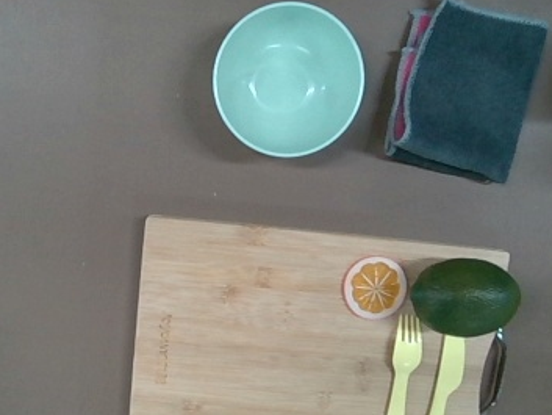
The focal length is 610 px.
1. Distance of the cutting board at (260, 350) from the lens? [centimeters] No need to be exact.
Somewhere near 55 cm.
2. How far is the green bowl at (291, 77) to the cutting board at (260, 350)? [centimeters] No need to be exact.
Roughly 24 cm.
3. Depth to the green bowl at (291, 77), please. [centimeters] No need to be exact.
I'd estimate 52 cm.
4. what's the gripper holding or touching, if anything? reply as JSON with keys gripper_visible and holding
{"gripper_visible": false, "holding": null}
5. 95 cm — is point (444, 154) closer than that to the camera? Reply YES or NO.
YES
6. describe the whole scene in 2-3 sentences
A light wooden cutting board lies on a plain grey-brown surface, with an orange citrus slice, a dark green avocado-like fruit, a pale yellow fork and a matching yellow utensil toward its right side. Above the board in the image are an empty mint green bowl and a folded dark grey-teal cloth with some pink showing at its edge.
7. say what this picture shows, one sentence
A top-down view of a wooden cutting board with a citrus slice, a dark green fruit and yellow utensils on it, with a mint green bowl and a folded cloth nearby.
